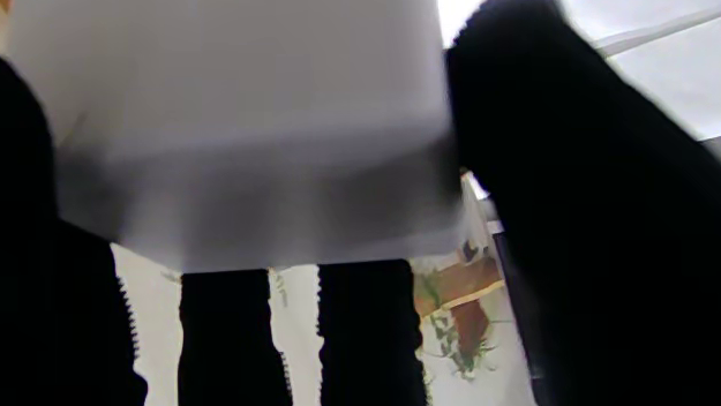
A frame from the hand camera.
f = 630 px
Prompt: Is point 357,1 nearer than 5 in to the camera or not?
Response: Yes.

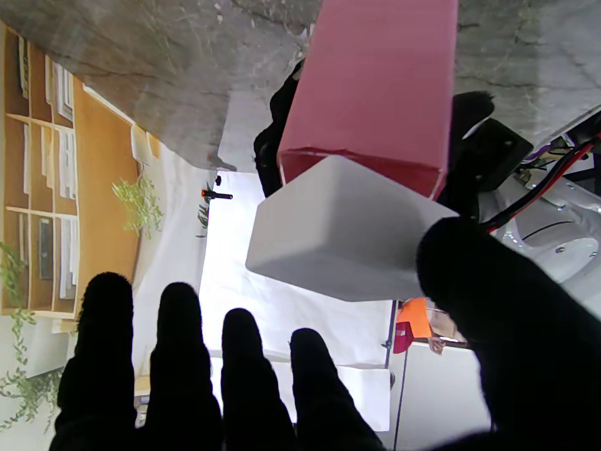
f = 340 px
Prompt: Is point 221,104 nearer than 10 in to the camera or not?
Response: No.

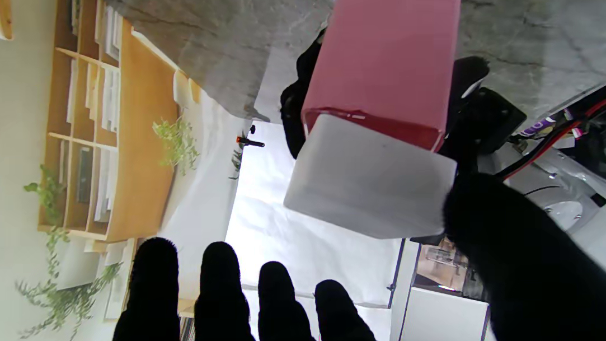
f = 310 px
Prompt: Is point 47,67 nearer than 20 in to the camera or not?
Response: Yes.

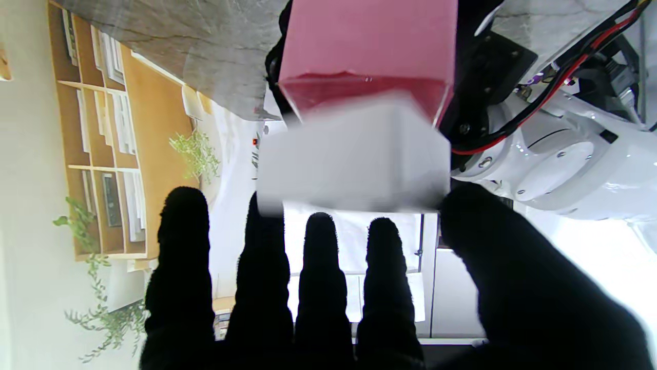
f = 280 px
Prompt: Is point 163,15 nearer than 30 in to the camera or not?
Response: Yes.

